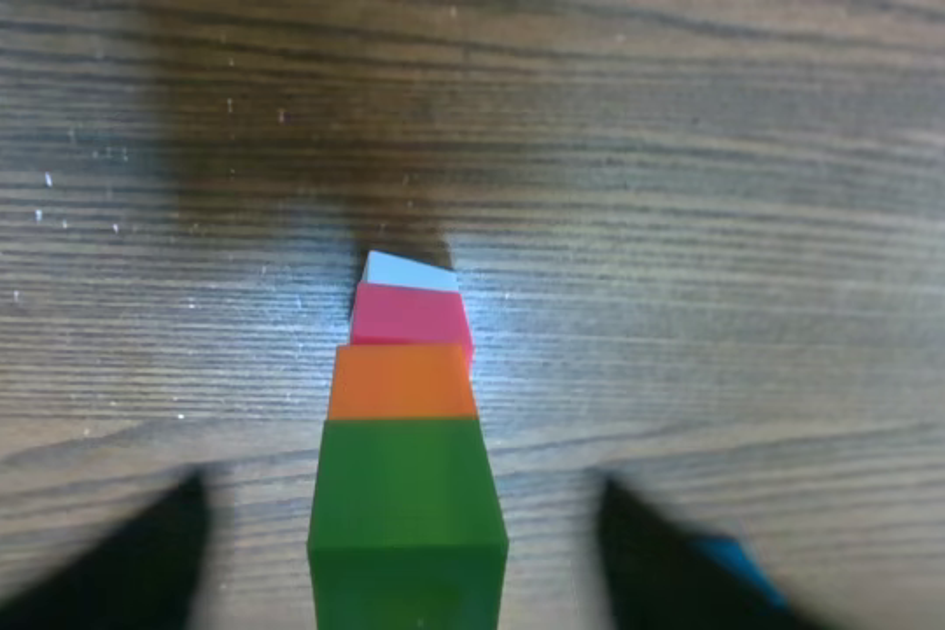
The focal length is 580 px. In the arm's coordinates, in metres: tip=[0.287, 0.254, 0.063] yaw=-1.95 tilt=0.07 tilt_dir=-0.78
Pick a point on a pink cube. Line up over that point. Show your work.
Pink cube: pixel (410, 315)
Where the gripper would land: (401, 497)
Gap right in the picture ≈ 0.002 m
Gap up in the picture ≈ 0.017 m
Picture right, in the arm's axes = (cos(yaw), sin(yaw)) = (cos(-1.95), sin(-1.95)) = (-0.370, -0.929)
Picture up, in the arm's axes = (-sin(yaw), cos(yaw)) = (0.929, -0.370)
Move = gap right × picture right + gap up × picture up = 0.002 × (-0.370, -0.929) + 0.017 × (0.929, -0.370) = (0.015, -0.008) m
New position = tip + move = (0.287, 0.254) + (0.015, -0.008) = (0.302, 0.246) m
Length of the move = √(0.015² + (-0.008)²) = 0.017 m
Lined up to begin with (within 0.02 m)? 0.017 < 0.02, so yes
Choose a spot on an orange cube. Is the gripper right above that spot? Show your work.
Orange cube: pixel (401, 380)
Where the gripper would land: (401, 497)
Gap right in the picture ≈ -0.001 m
Gap up in the picture ≈ 0.016 m
Picture right, in the arm's axes = (cos(yaw), sin(yaw)) = (cos(-1.95), sin(-1.95)) = (-0.370, -0.929)
Picture up, in the arm's axes = (-sin(yaw), cos(yaw)) = (0.929, -0.370)
Move = gap right × picture right + gap up × picture up = -0.001 × (-0.370, -0.929) + 0.016 × (0.929, -0.370) = (0.015, -0.005) m
New position = tip + move = (0.287, 0.254) + (0.015, -0.005) = (0.302, 0.249) m
Length of the move = √(0.015² + (-0.005)²) = 0.016 m
Lined up (within 0.02 m)? 0.016 < 0.02, so yes
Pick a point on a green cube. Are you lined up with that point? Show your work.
Green cube: pixel (406, 508)
Where the gripper would land: (401, 497)
Gap right in the picture ≈ 0.000 m
Gap up in the picture ≈ 0.014 m
Picture right, in the arm's axes = (cos(yaw), sin(yaw)) = (cos(-1.95), sin(-1.95)) = (-0.370, -0.929)
Picture up, in the arm's axes = (-sin(yaw), cos(yaw)) = (0.929, -0.370)
Move = gap right × picture right + gap up × picture up = 0.000 × (-0.370, -0.929) + 0.014 × (0.929, -0.370) = (0.013, -0.005) m
New position = tip + move = (0.287, 0.254) + (0.013, -0.005) = (0.300, 0.249) m
Length of the move = √(0.013² + (-0.005)²) = 0.014 m
Lined up (within 0.02 m)? 0.014 < 0.02, so yes
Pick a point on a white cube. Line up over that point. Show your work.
White cube: pixel (410, 272)
Where the gripper would land: (401, 497)
Gap right in the picture ≈ 0.003 m
Gap up in the picture ≈ 0.015 m
Picture right, in the arm's axes = (cos(yaw), sin(yaw)) = (cos(-1.95), sin(-1.95)) = (-0.370, -0.929)
Picture up, in the arm's axes = (-sin(yaw), cos(yaw)) = (0.929, -0.370)
Move = gap right × picture right + gap up × picture up = 0.003 × (-0.370, -0.929) + 0.015 × (0.929, -0.370) = (0.013, -0.008) m
New position = tip + move = (0.287, 0.254) + (0.013, -0.008) = (0.300, 0.246) m
Length of the move = √(0.013² + (-0.008)²) = 0.015 m
Lined up to begin with (within 0.02 m)? 0.015 < 0.02, so yes
